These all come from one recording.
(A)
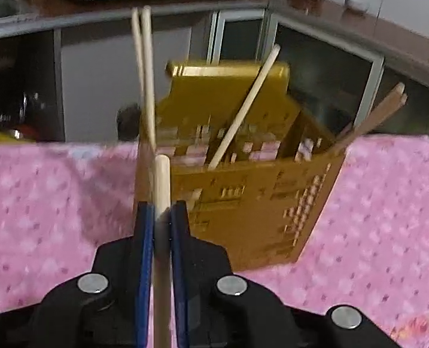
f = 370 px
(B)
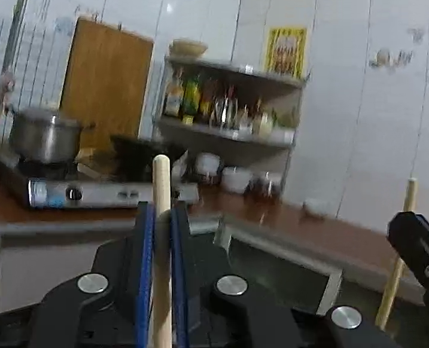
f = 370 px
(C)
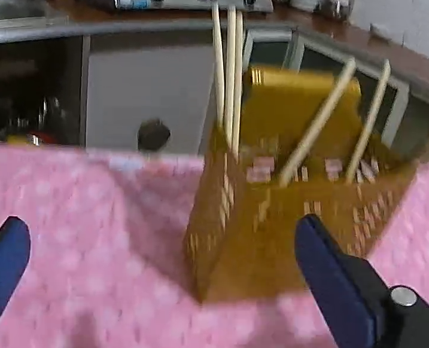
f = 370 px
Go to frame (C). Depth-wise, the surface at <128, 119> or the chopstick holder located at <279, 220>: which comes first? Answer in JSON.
{"estimate": "chopstick holder located at <279, 220>"}
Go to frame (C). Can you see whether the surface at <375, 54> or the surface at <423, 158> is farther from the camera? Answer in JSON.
{"estimate": "surface at <375, 54>"}
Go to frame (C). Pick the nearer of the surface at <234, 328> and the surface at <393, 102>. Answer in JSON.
{"estimate": "surface at <234, 328>"}
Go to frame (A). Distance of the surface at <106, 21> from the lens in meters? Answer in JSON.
{"estimate_m": 1.02}
